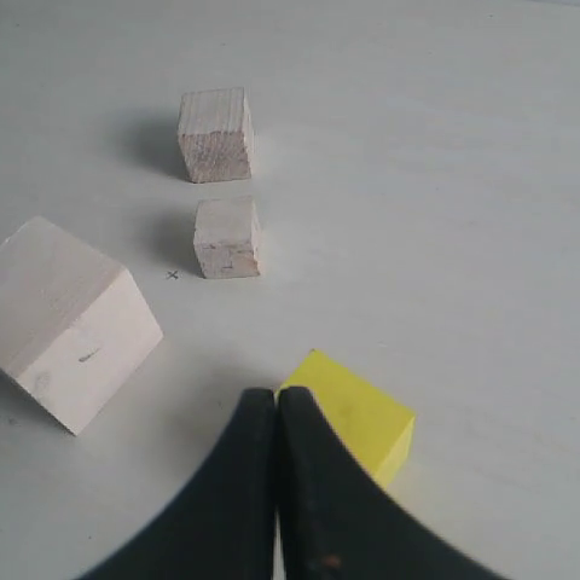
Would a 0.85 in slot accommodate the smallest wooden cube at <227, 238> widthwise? Nope
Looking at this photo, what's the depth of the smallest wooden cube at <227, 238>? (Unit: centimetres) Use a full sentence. From where the picture was taken, the smallest wooden cube at <227, 238> is about 38.6 cm away.
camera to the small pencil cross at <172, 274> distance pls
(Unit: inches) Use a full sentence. From the viewpoint of this photo, the small pencil cross at <172, 274> is 16.6 in away.
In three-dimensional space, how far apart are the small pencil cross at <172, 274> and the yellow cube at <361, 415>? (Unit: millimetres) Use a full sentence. As the crow flies, the small pencil cross at <172, 274> to the yellow cube at <361, 415> is 192 mm.
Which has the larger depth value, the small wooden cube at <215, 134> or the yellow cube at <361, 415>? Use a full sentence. From the camera's viewpoint, the farther of the small wooden cube at <215, 134> and the yellow cube at <361, 415> is the small wooden cube.
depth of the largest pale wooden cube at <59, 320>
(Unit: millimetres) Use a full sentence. From the lens, the largest pale wooden cube at <59, 320> is about 313 mm away.
